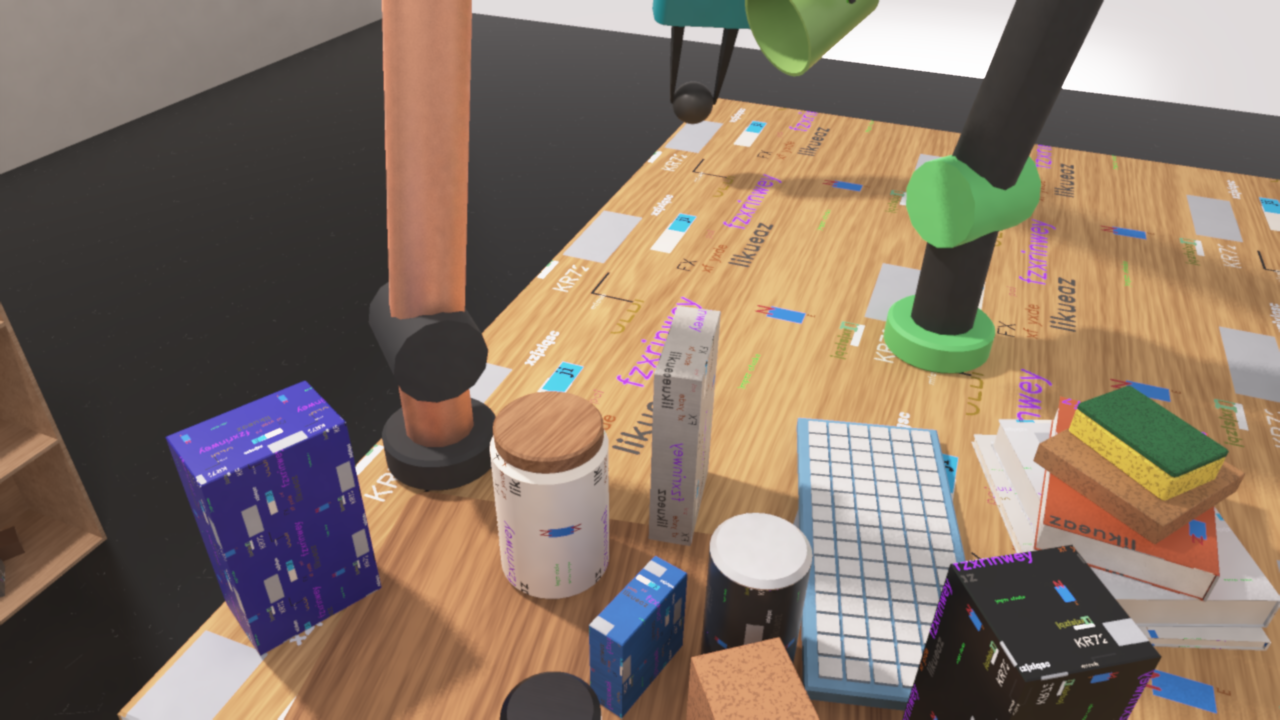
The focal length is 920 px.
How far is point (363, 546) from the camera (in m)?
0.679
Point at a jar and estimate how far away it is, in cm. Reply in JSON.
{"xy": [551, 493], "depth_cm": 63.7}
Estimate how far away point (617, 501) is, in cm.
79.8
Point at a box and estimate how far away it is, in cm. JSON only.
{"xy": [637, 635], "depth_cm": 59.3}
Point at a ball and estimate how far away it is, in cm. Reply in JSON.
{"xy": [692, 102], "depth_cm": 123.5}
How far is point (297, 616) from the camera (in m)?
0.666
